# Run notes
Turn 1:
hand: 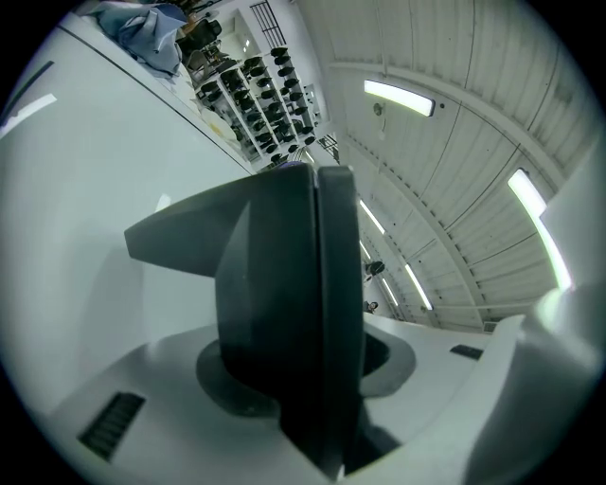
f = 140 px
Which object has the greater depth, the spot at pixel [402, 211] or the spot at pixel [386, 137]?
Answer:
That's the spot at pixel [402, 211].
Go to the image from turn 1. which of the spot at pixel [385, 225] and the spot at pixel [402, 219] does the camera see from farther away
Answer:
Looks like the spot at pixel [385, 225].
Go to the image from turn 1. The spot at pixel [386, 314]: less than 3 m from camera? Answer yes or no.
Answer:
No.
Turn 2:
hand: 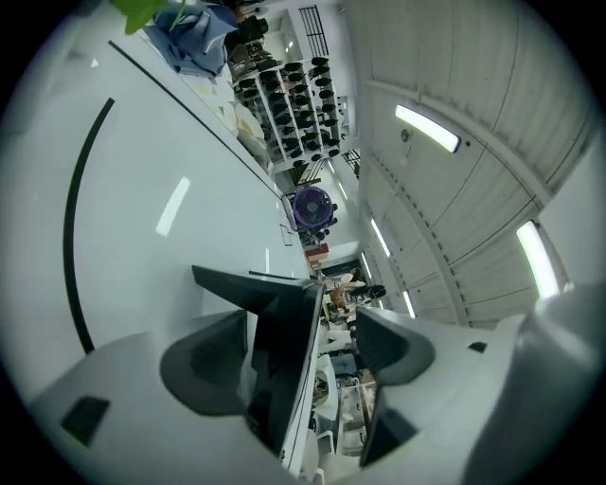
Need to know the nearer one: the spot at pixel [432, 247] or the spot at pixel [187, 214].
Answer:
the spot at pixel [187, 214]
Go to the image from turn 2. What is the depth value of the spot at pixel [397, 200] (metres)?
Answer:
Estimated at 2.83 m.
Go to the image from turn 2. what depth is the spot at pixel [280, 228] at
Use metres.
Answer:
It's roughly 0.44 m from the lens.
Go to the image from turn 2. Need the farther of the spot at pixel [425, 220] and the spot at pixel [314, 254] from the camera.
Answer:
The spot at pixel [314, 254] is the farther one.
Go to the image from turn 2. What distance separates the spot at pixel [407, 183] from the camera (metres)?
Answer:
About 2.51 m from the camera.
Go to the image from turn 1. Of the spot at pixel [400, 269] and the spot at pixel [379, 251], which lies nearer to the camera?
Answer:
The spot at pixel [400, 269] is closest.
